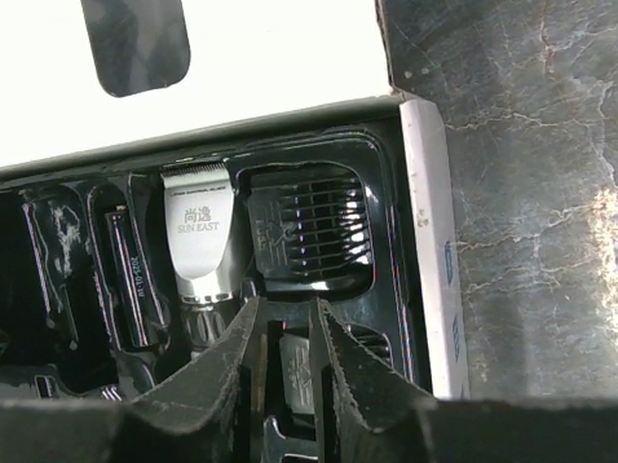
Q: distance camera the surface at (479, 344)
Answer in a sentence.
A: Seen from the camera, the surface at (479, 344) lies at a depth of 8.8 in.
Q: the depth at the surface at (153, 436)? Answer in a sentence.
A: The picture puts the surface at (153, 436) at a depth of 1.7 in.
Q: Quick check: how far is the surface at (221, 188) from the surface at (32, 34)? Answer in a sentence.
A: The surface at (221, 188) and the surface at (32, 34) are 4.0 in apart.
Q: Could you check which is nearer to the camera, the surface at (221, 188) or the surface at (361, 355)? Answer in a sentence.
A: Between the surface at (221, 188) and the surface at (361, 355), the one closer to the camera is the surface at (361, 355).
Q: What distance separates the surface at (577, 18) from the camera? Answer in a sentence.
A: The distance between the lens and the surface at (577, 18) is 7.4 in.
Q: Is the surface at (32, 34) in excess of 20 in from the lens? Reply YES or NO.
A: NO
